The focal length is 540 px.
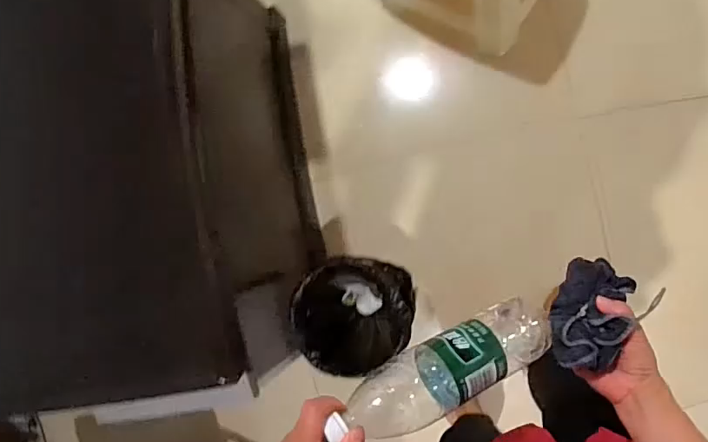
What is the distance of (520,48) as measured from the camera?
1193 millimetres

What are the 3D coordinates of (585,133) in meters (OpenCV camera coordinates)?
(0.548, -0.217, 1.190)

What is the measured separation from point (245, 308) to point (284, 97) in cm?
52.7

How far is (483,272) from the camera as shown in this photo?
4.174ft

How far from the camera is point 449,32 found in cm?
121.5

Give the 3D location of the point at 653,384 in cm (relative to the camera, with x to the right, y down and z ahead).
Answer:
(26.9, 15.3, 41.9)

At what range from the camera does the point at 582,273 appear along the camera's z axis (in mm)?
447

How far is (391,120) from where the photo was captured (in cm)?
130.2

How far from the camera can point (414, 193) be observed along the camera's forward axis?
51.94 inches

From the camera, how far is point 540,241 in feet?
4.044

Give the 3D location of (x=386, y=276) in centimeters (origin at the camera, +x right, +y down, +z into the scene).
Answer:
(6.6, 11.3, 109.9)

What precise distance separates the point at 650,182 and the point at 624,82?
0.258 m

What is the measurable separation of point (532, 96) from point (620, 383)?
3.008 ft

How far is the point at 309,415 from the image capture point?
1.284 ft

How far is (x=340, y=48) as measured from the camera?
1305 mm
